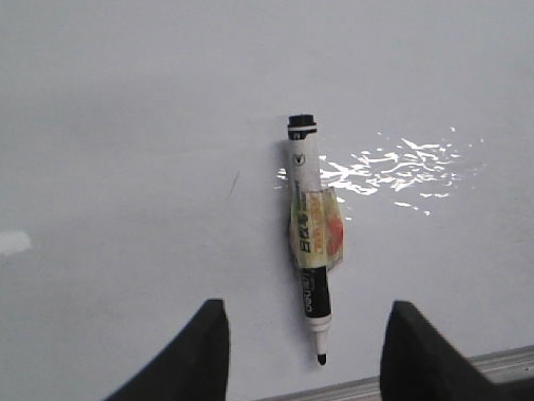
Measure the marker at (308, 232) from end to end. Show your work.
Actual size ~ 13.4 cm
Endpoints: (299, 115), (320, 363)
Apparent size = sqrt((320 - 299)**2 + (363 - 115)**2) = 249 px
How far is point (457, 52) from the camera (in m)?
0.29
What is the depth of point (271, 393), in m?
0.30
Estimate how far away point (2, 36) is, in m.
0.26
